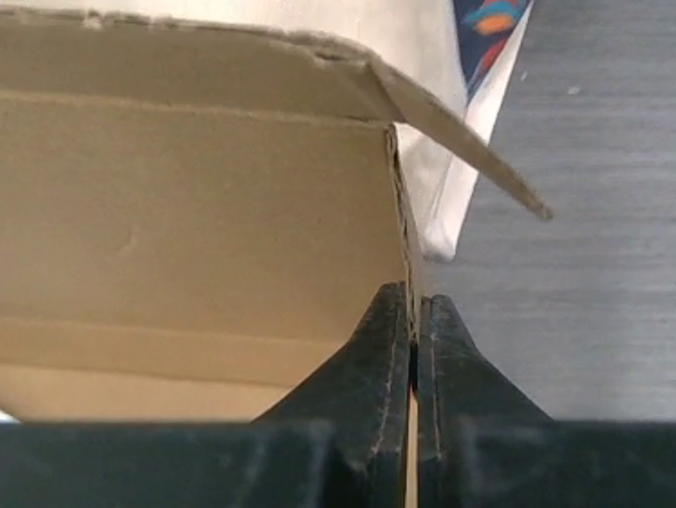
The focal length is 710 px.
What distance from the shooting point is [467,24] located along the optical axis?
23.7 centimetres

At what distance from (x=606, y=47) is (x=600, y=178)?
0.209ft

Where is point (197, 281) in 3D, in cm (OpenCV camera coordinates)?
(-3.6, 0.7, 19.1)

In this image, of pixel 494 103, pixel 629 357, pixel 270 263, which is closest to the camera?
pixel 270 263

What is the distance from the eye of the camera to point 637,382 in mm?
232

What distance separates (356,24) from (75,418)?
17.2 cm

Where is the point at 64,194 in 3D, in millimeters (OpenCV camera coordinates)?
(-59, -13, 162)

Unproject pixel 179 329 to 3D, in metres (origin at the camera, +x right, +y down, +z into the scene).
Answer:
(-0.048, 0.023, 0.225)

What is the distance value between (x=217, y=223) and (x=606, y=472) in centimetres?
13.5

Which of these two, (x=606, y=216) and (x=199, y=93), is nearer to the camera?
(x=199, y=93)

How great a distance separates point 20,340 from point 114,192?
0.121 meters

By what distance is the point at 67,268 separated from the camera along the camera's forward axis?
0.649ft

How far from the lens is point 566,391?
0.236 meters

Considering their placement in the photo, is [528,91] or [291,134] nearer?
[291,134]

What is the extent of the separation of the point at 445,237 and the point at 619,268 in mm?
65

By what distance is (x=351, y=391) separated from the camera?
0.304 feet

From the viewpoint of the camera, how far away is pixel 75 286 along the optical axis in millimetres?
208

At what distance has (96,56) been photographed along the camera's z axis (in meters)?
0.112

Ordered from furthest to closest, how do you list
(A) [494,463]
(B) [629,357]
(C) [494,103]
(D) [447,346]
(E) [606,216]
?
1. (C) [494,103]
2. (E) [606,216]
3. (B) [629,357]
4. (D) [447,346]
5. (A) [494,463]

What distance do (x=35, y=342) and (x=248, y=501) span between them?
0.240 m

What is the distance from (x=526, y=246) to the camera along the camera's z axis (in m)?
0.259

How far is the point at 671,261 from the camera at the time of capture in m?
0.245

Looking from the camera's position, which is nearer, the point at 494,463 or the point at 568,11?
the point at 494,463
